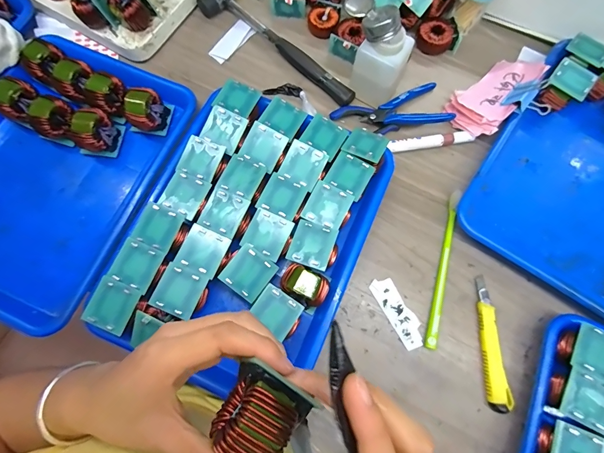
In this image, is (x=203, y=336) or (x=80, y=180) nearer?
(x=203, y=336)

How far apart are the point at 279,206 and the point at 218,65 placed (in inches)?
10.02

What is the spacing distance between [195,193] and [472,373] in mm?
365

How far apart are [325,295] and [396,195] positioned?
16.5 cm

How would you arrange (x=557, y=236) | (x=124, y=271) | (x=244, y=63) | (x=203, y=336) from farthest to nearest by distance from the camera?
(x=244, y=63), (x=557, y=236), (x=124, y=271), (x=203, y=336)

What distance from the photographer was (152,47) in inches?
18.33

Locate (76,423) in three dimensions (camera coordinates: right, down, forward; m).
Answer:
(-0.140, 0.122, 0.206)

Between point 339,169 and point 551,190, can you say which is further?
point 551,190

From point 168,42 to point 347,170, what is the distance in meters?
0.335

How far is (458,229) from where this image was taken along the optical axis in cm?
40.5

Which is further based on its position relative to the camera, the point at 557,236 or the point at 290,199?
the point at 557,236

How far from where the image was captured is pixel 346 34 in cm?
46.3

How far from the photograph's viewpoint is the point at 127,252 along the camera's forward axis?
0.351 meters

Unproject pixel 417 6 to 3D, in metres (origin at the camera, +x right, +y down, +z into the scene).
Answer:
(0.155, -0.296, 0.447)

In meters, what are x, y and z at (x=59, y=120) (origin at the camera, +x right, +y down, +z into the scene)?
(-0.300, -0.131, 0.412)

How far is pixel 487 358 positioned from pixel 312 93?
0.394 metres

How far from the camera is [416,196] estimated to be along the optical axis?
428mm

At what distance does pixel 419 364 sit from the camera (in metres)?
0.368

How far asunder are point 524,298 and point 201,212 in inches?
15.23

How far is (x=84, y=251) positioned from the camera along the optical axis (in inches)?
15.66

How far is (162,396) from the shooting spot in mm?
175

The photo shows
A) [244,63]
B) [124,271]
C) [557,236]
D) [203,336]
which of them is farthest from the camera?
[244,63]

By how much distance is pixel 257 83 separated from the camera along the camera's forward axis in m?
0.476
